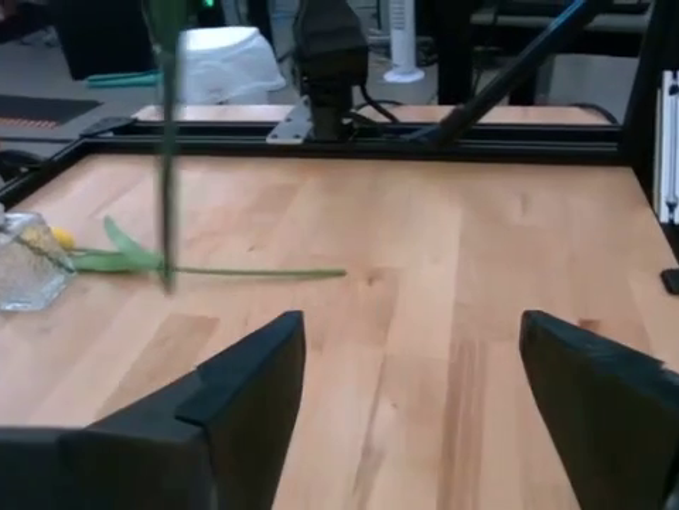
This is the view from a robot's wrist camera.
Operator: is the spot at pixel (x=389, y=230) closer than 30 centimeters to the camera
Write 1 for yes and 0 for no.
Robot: 0
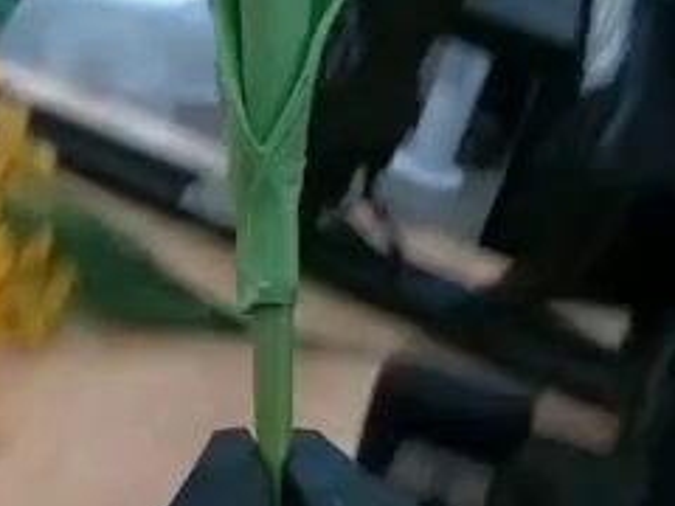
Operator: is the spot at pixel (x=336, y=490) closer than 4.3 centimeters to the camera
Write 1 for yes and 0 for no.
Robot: 0
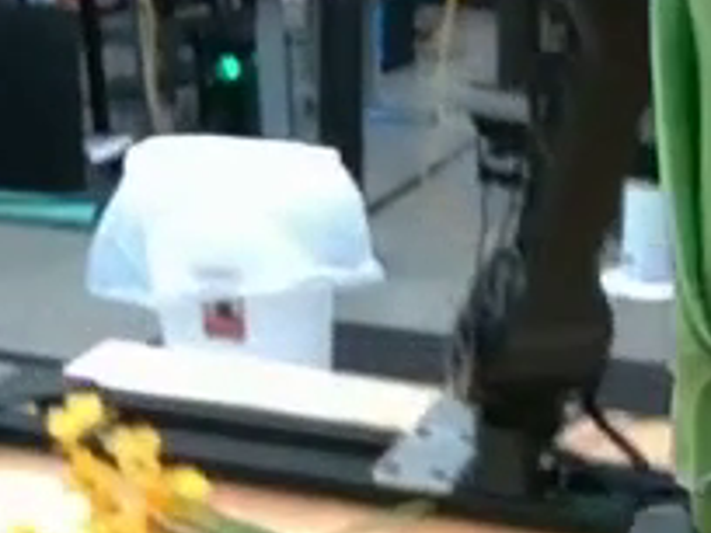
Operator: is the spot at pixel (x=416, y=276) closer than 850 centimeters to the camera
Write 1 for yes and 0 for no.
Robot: 1
